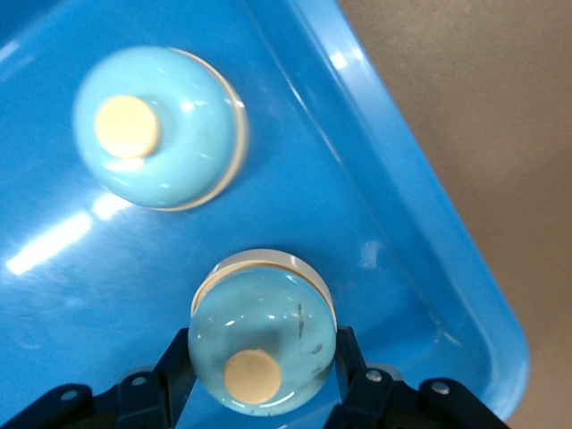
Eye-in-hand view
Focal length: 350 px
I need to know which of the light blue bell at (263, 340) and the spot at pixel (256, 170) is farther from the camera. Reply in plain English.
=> The more distant is the spot at pixel (256, 170).
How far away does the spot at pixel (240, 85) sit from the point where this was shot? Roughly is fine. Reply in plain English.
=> Roughly 15 cm.
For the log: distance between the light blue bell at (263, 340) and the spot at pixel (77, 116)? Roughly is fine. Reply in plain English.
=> That's roughly 10 cm.
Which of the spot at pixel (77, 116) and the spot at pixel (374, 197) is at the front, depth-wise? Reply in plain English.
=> The spot at pixel (77, 116), by the look of it.
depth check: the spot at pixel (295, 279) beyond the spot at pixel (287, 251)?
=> no
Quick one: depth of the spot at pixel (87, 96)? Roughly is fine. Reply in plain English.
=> Approximately 11 cm.
